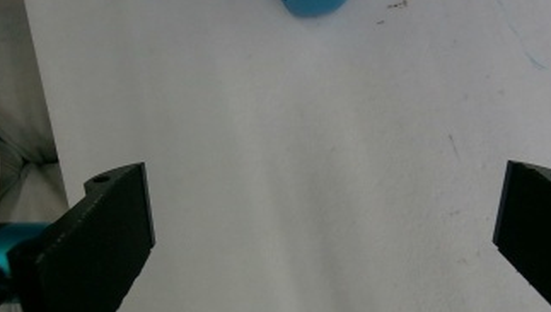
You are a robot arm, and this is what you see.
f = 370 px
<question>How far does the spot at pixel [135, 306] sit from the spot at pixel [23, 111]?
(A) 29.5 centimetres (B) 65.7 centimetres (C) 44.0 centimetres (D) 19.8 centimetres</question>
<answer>(A)</answer>
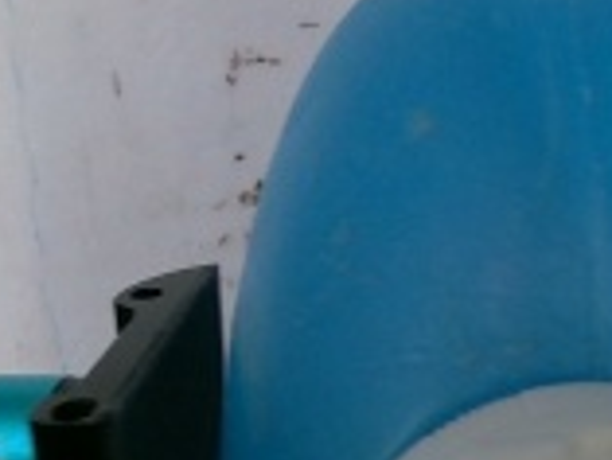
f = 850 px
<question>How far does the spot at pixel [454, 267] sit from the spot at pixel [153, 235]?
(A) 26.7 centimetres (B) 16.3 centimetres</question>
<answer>(B)</answer>
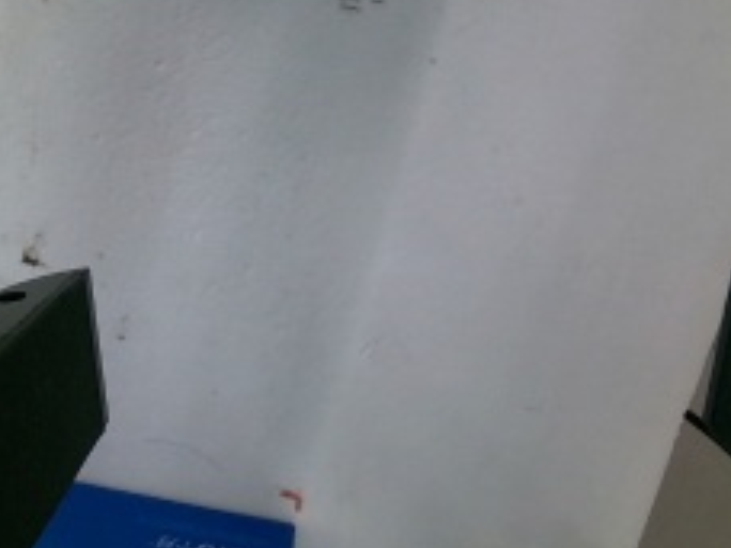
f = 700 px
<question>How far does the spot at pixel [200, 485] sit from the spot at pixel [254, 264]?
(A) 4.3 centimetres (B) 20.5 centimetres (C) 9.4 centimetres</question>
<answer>(C)</answer>
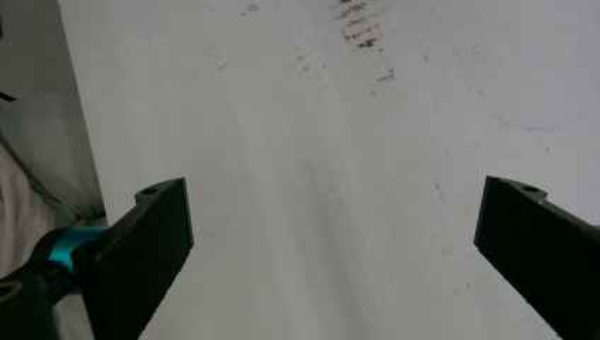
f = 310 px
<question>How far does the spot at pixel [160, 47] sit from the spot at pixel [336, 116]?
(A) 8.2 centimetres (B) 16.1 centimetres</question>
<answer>(B)</answer>
